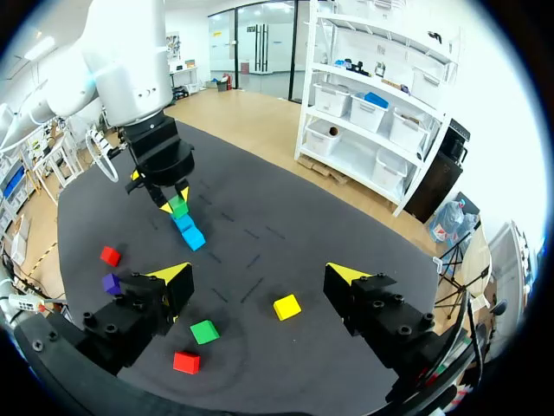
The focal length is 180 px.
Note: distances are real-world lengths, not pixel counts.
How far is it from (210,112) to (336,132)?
7.302 ft

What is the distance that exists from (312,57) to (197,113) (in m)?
2.270

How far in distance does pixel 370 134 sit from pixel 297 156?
78.0 centimetres

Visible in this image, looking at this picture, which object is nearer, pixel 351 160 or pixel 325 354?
pixel 325 354

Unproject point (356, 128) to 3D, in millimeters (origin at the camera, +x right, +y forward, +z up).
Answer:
(687, 1185, 554)

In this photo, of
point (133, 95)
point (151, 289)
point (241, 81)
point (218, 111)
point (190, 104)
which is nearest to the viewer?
point (151, 289)

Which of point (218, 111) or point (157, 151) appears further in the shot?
point (218, 111)

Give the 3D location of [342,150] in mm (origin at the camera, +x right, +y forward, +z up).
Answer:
(758, 1643, 508)

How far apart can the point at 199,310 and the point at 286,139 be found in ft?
6.858

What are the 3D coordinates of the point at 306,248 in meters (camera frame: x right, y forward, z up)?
(0.080, 0.339, -0.089)

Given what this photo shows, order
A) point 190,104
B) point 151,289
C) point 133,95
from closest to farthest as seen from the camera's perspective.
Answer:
point 151,289
point 133,95
point 190,104

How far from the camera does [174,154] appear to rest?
20.3cm

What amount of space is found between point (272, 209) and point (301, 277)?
16.4 centimetres

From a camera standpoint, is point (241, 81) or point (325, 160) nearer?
point (325, 160)

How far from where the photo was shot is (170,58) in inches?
107.72

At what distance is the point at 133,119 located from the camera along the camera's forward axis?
0.489 ft

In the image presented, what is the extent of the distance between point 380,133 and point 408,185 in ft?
1.897

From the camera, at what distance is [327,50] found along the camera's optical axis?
4.192 ft

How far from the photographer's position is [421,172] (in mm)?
988

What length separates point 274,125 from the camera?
2334 mm

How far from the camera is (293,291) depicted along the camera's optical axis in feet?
0.920

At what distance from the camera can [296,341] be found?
22.0 cm

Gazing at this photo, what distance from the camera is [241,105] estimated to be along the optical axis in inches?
114.25
